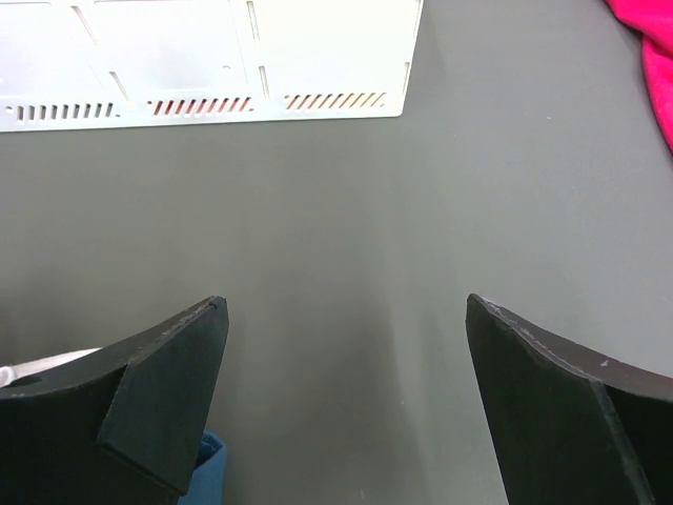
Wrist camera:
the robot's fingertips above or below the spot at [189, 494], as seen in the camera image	Above.
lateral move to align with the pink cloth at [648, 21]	Right 21 centimetres.
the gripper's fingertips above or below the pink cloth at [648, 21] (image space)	Below.
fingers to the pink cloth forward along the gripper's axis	23 centimetres.
